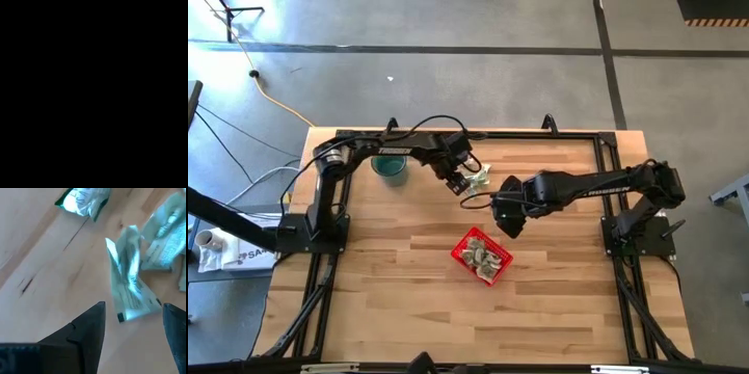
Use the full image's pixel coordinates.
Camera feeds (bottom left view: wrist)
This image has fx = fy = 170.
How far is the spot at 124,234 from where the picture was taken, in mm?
I'd estimate 96 mm.
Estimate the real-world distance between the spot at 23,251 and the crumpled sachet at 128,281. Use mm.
They're about 70 mm apart.
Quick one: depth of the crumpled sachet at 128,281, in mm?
Approximately 104 mm.
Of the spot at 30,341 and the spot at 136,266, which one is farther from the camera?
The spot at 30,341, it's more distant.
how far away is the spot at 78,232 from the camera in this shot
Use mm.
Its depth is about 111 mm.
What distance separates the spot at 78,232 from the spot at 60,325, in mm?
Just about 64 mm.
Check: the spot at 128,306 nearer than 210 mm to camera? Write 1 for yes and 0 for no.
1
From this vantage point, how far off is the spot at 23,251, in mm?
It's roughly 116 mm from the lens.
